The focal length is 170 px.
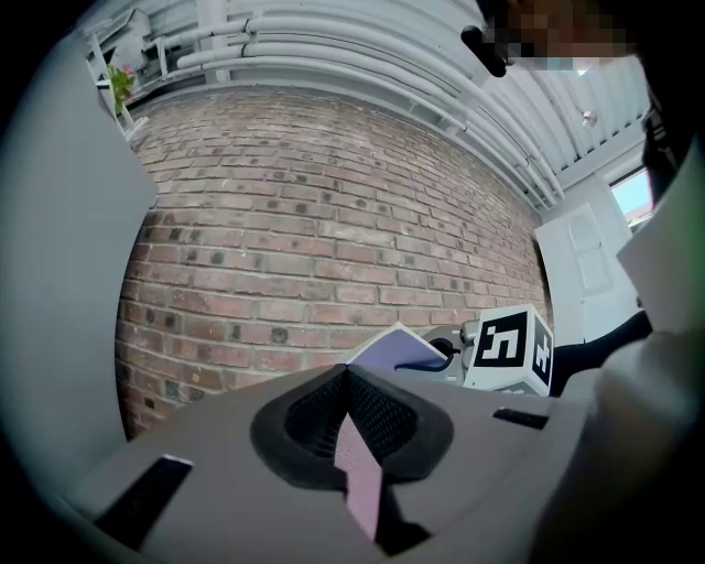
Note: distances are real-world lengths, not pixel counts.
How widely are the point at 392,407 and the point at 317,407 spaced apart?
3.7 cm

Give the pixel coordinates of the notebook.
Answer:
[397, 354]

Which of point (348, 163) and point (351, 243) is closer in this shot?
point (351, 243)

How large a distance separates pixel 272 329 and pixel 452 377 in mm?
359

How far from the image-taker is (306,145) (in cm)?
51.3

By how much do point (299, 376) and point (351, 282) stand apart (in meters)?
0.362

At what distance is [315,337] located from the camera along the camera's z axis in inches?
15.05

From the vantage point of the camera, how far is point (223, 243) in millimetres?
364

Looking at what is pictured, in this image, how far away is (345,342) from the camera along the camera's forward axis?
400 millimetres

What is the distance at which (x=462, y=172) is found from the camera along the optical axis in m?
0.818

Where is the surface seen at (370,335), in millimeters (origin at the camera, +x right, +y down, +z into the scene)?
(51, 139, 422)

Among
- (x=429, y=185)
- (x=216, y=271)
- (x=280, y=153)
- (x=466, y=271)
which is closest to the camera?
(x=216, y=271)

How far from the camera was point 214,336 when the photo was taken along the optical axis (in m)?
0.314

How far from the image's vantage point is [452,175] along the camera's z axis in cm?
75.6

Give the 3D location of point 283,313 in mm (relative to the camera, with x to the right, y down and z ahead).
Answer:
(-159, 73, 374)

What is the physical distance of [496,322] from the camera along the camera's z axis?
13.0 cm

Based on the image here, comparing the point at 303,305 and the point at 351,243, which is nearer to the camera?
the point at 303,305

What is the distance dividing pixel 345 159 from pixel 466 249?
616mm
